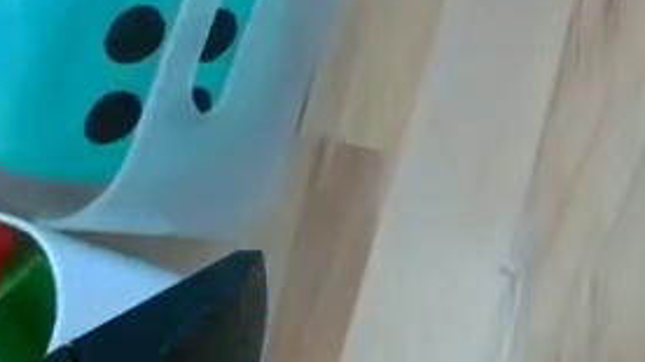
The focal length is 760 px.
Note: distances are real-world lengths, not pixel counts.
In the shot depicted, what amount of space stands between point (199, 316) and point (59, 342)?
0.114 metres

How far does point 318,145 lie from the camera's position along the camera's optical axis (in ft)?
0.855

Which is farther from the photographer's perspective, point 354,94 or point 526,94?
point 354,94

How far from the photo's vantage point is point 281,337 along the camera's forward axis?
0.252 metres

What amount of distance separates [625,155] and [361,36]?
9.9 centimetres

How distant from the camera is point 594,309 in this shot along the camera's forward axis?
212mm

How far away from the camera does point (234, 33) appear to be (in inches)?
8.59

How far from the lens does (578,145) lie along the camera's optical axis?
0.733 feet

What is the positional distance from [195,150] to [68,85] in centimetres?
3.8

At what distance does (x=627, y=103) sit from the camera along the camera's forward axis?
220 mm

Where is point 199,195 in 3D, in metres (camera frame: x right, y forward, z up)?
(-0.035, 0.231, -0.004)

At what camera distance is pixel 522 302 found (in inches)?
8.71

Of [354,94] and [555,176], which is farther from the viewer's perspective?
[354,94]

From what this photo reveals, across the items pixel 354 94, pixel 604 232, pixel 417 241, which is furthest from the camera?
pixel 354 94

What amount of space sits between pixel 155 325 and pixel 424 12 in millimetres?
194

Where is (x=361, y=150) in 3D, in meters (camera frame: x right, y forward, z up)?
(0.014, 0.254, 0.010)

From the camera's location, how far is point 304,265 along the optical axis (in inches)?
9.99

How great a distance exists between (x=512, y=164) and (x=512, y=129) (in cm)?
1.1

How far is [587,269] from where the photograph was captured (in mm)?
215

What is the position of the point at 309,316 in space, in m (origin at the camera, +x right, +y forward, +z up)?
(-0.003, 0.249, -0.044)

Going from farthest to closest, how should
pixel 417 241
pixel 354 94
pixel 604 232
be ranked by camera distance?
pixel 354 94 → pixel 417 241 → pixel 604 232

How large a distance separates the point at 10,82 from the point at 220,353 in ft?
0.440
